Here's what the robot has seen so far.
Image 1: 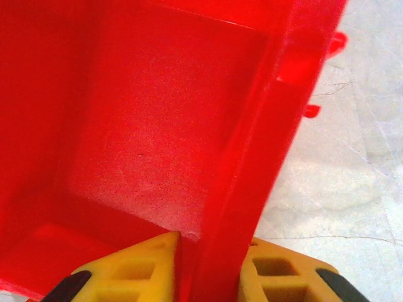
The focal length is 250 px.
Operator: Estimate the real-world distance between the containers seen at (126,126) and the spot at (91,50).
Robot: About 1.7 inches
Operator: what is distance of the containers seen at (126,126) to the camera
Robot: About 5.4 inches
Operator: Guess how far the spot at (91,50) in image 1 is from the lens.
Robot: About 5.1 inches
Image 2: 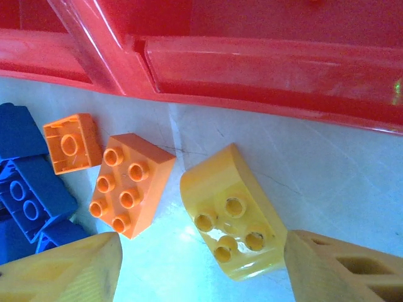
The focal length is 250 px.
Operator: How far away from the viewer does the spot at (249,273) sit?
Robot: About 4.4 inches
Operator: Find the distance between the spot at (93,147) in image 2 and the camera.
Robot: About 5.7 inches
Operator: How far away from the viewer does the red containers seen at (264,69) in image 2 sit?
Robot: About 2.9 inches
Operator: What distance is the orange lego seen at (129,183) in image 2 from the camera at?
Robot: About 5.0 inches
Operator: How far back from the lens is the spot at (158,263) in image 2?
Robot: About 6.0 inches
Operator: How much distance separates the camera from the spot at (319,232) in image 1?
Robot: About 5.2 inches
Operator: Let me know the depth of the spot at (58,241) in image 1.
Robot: About 5.5 inches
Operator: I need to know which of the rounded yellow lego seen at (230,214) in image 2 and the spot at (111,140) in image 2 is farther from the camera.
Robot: The spot at (111,140) in image 2
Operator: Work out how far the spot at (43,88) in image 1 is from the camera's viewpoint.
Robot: About 4.8 inches
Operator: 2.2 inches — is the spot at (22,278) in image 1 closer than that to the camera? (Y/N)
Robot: N
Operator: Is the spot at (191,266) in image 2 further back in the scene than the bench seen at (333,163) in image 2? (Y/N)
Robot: Y
